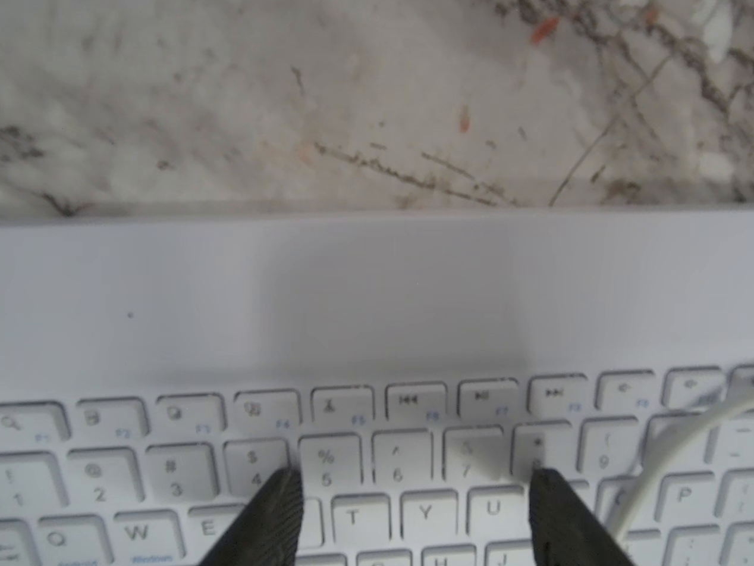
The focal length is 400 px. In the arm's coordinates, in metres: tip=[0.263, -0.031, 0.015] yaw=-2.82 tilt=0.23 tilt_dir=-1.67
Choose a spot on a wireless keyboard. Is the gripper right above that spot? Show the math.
Wireless keyboard: at (93, 374)
Where the gripper would land: (408, 473)
Error right in the image: about -0.070 m
Error up in the image: about 0.028 m
Image right, in the arm's axes = (cos(yaw), sin(yaw)) = (cos(-2.82), sin(-2.82)) = (-0.949, -0.316)
Image up, in the arm's axes = (-sin(yaw), cos(yaw)) = (0.316, -0.949)
Move = error right * image right + error up * image up = -0.070 * (-0.949, -0.316) + 0.028 * (0.316, -0.949) = (0.075, -0.004) m
Target = tip + move = (0.263, -0.031) + (0.075, -0.004) = (0.338, -0.035) m
Distance to move = sqrt(0.075^2 + (-0.004)^2) = 0.075 m
Lined up (within 0.02 m)? 0.075 >= 0.02, so no
